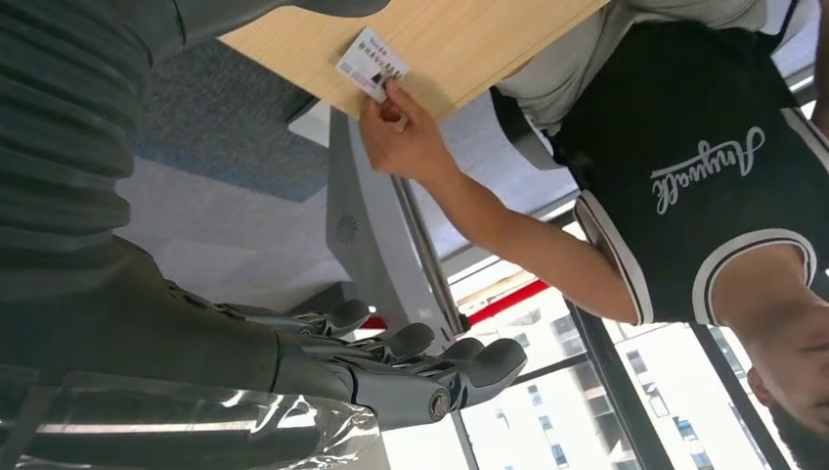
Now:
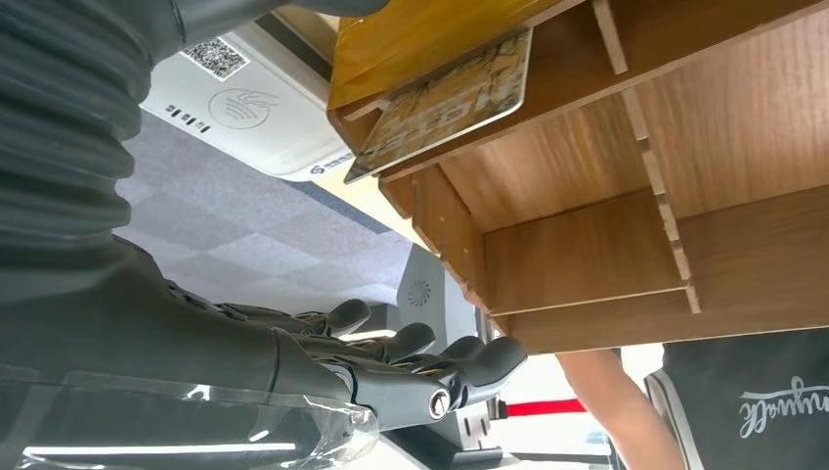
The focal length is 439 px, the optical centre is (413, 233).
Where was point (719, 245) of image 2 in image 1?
out of view
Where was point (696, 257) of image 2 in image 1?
out of view
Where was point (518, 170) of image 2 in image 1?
out of view
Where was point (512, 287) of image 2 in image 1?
out of view
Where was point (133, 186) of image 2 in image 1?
hidden
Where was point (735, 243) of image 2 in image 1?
out of view
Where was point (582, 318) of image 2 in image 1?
out of view
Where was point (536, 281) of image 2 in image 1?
out of view
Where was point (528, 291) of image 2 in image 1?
out of view
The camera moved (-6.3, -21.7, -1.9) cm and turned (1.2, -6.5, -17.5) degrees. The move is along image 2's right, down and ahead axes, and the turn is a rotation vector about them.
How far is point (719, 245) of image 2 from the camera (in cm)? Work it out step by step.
Same point in image 1: out of view, so can't triangulate
Depth ≈ 21.7 cm
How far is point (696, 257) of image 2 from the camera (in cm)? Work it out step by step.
Same point in image 1: out of view, so can't triangulate
Depth ≈ 22.1 cm
